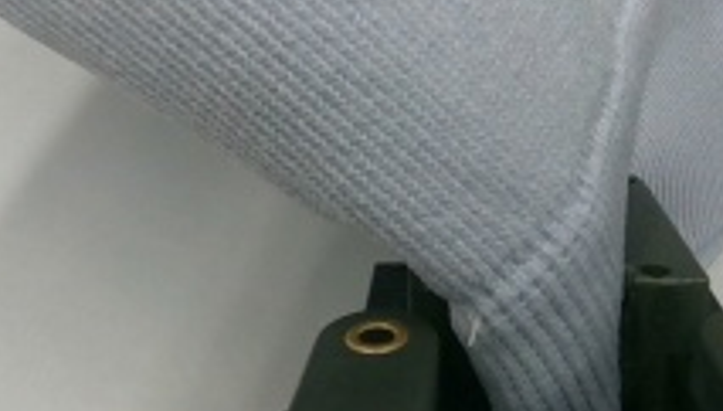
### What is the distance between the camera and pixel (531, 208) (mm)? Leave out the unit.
80

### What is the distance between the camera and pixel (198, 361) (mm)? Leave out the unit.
157

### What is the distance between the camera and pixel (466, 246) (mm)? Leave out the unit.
79

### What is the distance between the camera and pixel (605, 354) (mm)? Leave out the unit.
80

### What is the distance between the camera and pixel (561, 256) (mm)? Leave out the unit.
79

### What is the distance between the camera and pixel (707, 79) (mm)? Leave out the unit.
148

